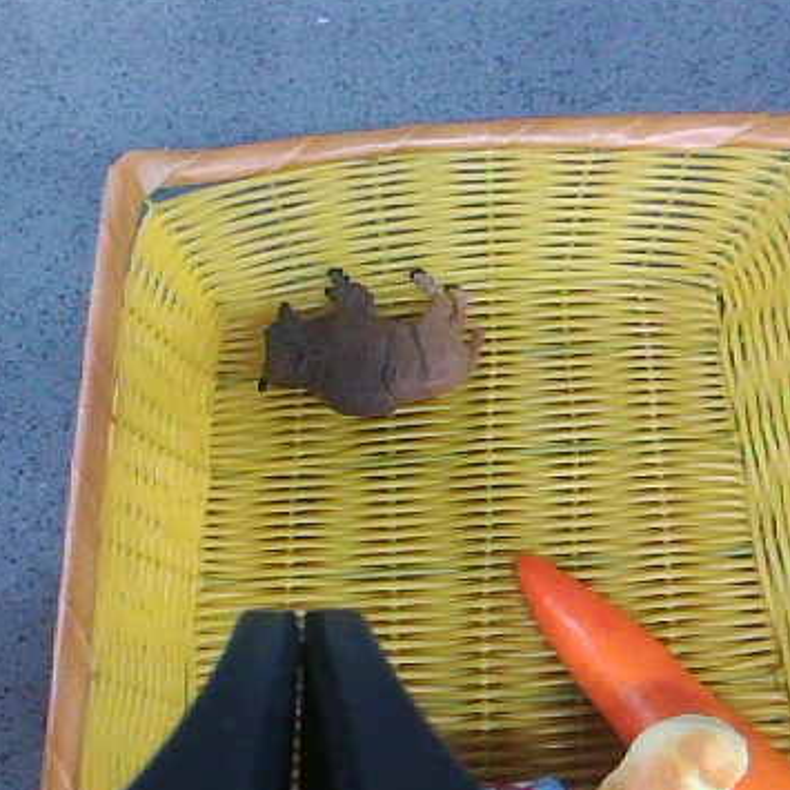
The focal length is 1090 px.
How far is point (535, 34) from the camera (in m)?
0.54
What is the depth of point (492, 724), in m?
0.40
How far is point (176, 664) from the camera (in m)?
0.40
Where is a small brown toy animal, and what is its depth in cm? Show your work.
Pixel: (363, 361)
Endpoints: (265, 342), (481, 342)
Span in the image = 481 - 265 = 216 px
Physical span: about 8.8 cm
Distance = focal length * physical span / span in the image = 1090 * 8.8 / 216 = 44.4 cm
